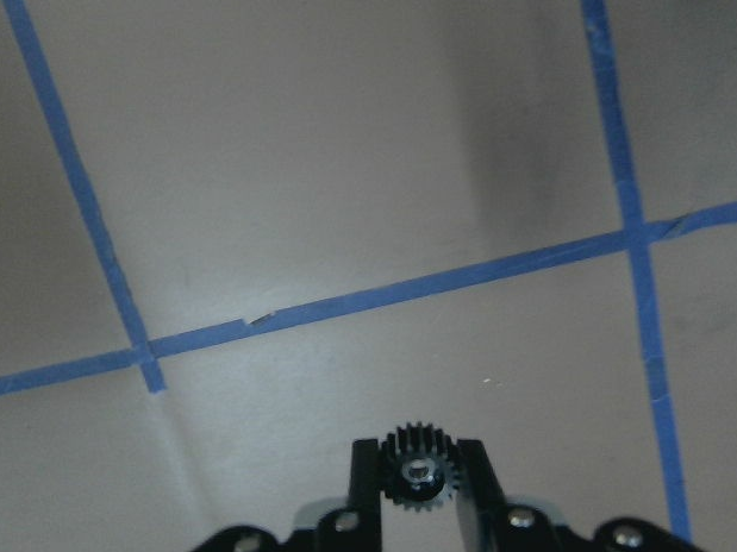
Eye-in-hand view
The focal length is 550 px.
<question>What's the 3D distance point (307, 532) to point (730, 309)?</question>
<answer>242 mm</answer>
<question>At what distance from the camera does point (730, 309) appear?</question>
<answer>262 mm</answer>
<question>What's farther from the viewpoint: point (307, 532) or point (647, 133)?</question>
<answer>Point (647, 133)</answer>
